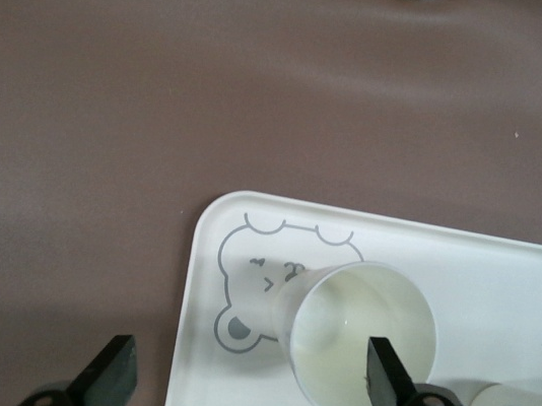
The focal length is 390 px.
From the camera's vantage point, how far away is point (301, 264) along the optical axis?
0.27 metres

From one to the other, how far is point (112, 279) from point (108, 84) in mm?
125

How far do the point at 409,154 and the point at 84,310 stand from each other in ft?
0.81

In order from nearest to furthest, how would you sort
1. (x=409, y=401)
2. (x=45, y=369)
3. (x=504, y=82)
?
1. (x=409, y=401)
2. (x=45, y=369)
3. (x=504, y=82)

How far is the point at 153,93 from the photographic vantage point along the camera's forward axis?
261 millimetres

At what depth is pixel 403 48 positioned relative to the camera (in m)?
0.30

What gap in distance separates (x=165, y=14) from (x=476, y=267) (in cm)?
28.9

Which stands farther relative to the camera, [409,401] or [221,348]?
[221,348]

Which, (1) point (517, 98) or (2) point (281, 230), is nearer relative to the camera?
(2) point (281, 230)

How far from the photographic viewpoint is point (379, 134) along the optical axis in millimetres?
292

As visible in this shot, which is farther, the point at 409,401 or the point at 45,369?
the point at 45,369

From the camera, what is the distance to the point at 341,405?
0.20 meters

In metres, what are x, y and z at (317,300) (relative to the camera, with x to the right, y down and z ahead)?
(0.031, 0.066, 0.265)

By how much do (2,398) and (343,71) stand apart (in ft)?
0.99

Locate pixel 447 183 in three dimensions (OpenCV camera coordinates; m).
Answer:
(0.135, -0.015, 0.300)

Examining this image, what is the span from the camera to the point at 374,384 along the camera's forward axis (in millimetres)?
137

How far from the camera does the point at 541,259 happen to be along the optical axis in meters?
0.31

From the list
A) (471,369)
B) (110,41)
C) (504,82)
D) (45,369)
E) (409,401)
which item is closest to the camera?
(409,401)

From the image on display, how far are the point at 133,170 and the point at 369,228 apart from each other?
165 mm

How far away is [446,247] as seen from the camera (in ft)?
0.95

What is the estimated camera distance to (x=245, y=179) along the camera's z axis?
0.877 feet

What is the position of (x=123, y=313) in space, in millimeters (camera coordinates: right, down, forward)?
(-91, 68, 242)

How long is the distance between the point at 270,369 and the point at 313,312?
4.7 centimetres
